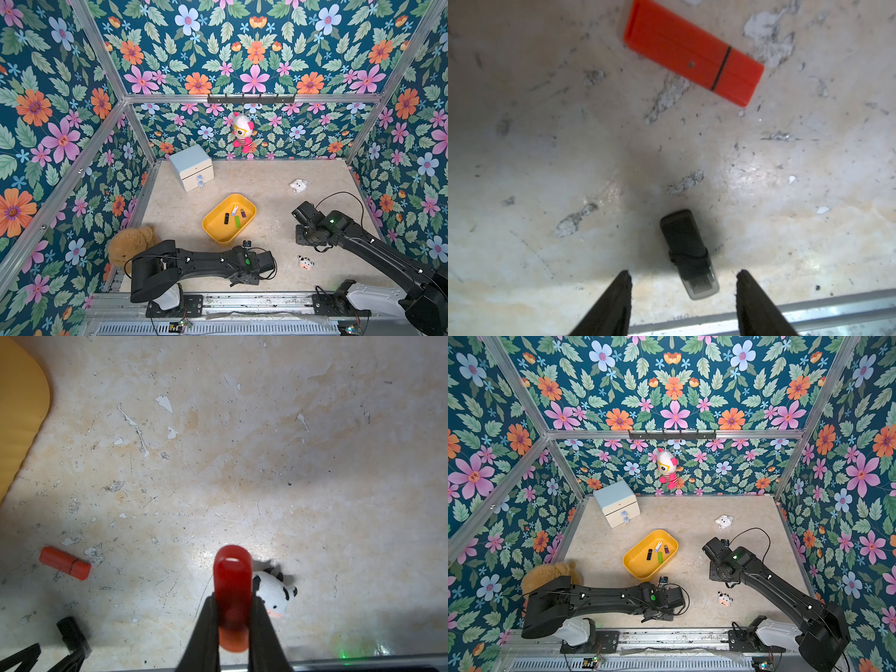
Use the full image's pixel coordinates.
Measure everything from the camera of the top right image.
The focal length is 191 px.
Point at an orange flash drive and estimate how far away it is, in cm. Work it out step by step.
Location: (693, 53)
Endpoints: (628, 17), (754, 90)
Apparent size = √((754 − 628)² + (90 − 17)²) = 146 px
Actual size ≈ 5.5 cm
Distance = focal length × actual size ÷ apparent size = 191 × 5.5 ÷ 146 = 7.2 cm
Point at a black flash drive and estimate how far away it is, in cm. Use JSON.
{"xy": [682, 236], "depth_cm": 10.1}
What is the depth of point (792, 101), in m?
0.09
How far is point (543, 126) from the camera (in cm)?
8.6
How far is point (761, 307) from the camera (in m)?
0.07
